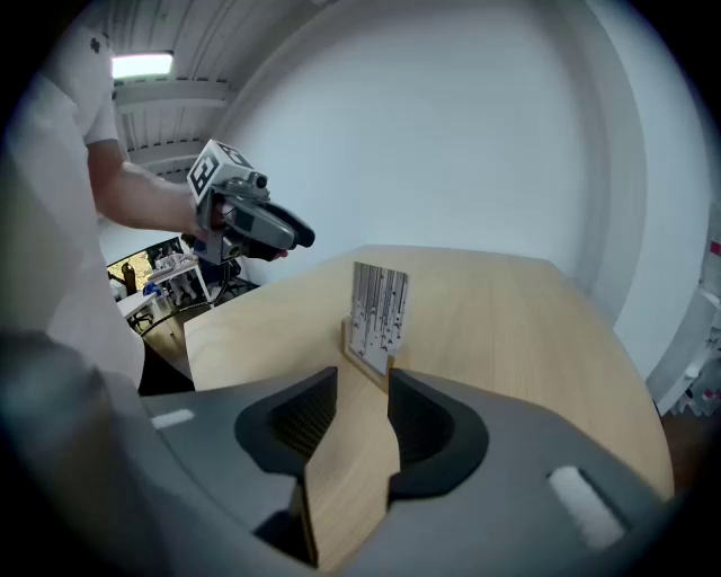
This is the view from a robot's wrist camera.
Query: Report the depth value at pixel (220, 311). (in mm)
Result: 405
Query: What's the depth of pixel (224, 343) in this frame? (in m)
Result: 0.281
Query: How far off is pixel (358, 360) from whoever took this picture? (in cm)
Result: 22.3
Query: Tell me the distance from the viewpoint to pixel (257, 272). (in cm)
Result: 225.5
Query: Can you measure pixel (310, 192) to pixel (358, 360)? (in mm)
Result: 1248
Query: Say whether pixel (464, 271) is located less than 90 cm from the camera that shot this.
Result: yes
